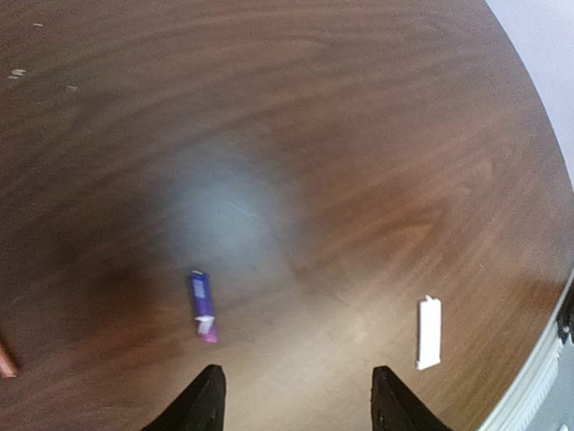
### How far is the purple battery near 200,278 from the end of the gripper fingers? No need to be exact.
4 inches

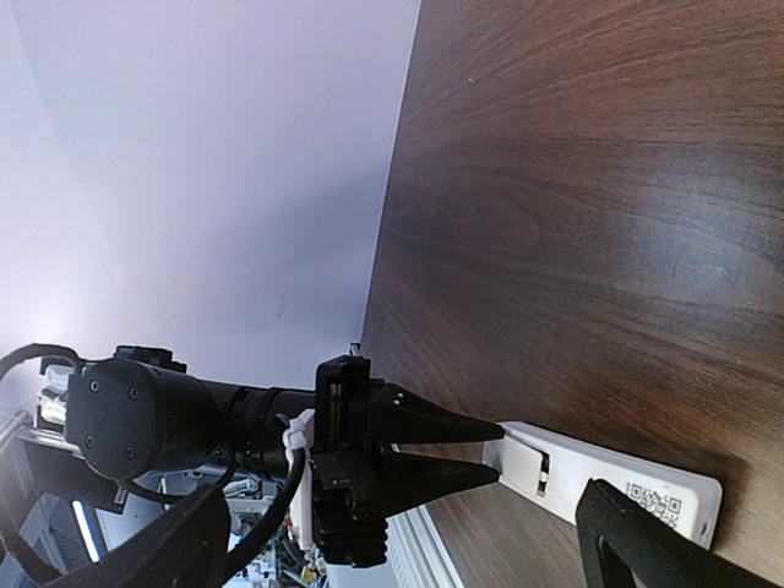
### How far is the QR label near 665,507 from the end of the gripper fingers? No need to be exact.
4 inches

